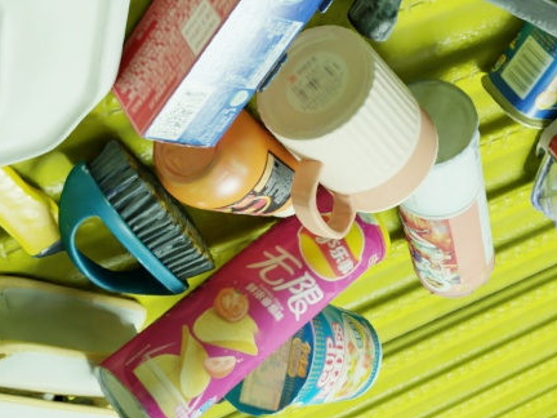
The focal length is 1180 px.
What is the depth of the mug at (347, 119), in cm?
73.4
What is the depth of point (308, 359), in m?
0.85
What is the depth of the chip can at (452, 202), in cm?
88.2
